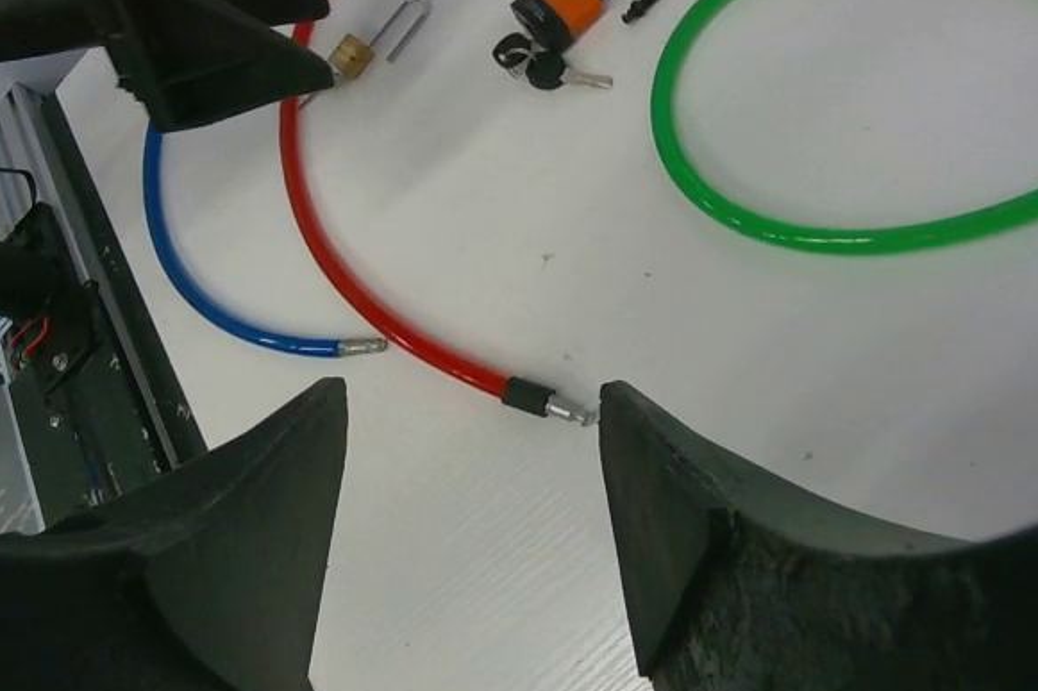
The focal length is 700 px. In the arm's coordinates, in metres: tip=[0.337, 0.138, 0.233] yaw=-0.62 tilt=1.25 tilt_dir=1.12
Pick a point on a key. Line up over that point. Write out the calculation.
Key: at (547, 70)
Spot straight below the gripper: (685, 487)
Gap right in the image ≈ -0.055 m
Gap up in the image ≈ 0.249 m
Image right, in the arm's axes = (cos(yaw), sin(yaw)) = (cos(-0.62), sin(-0.62)) = (0.814, -0.581)
Image up, in the arm's axes = (-sin(yaw), cos(yaw)) = (0.581, 0.814)
Move = gap right · image right + gap up · image up = -0.055 · (0.814, -0.581) + 0.249 · (0.581, 0.814) = (0.100, 0.235) m
Goal = tip + move = (0.337, 0.138) + (0.100, 0.235) = (0.437, 0.373) m
Length of the move = √(0.100² + 0.235²) = 0.255 m
Lined up to begin with (within 0.02 m)? 0.255 ≥ 0.02, so no
